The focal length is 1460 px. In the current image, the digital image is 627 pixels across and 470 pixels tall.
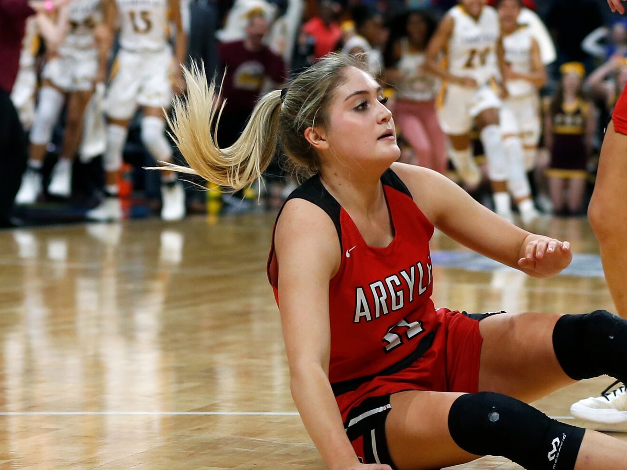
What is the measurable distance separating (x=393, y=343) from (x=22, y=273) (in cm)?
414

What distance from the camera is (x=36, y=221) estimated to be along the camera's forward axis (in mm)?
10243

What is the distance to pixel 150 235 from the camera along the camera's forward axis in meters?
9.37

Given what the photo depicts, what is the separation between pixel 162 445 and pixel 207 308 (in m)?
2.58

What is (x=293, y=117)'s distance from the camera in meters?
3.14

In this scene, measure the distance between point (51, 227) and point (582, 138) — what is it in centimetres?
544

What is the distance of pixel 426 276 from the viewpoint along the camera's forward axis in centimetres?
314

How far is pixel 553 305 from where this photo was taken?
20.2 feet

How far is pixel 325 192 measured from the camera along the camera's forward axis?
3060 millimetres

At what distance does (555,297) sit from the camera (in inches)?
255

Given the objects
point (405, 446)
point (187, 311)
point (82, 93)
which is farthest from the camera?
point (82, 93)

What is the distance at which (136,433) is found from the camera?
3500 millimetres

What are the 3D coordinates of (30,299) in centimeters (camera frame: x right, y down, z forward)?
(-116, 26, 603)

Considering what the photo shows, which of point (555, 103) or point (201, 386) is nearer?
point (201, 386)

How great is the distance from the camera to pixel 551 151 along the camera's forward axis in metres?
13.2

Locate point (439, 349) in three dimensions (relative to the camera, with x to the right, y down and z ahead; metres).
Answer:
(0.27, 0.24, 3.15)

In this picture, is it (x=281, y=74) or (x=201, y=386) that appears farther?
(x=281, y=74)

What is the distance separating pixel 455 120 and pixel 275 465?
8.97m

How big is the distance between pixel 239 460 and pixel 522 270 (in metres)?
0.76

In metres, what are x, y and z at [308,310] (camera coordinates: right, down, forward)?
(-0.01, 0.15, 2.85)

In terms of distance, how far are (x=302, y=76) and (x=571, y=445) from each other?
3.17 feet

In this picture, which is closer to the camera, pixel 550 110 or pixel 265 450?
pixel 265 450

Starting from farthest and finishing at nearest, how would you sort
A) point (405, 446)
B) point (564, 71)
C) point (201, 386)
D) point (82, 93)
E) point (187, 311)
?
point (564, 71), point (82, 93), point (187, 311), point (201, 386), point (405, 446)
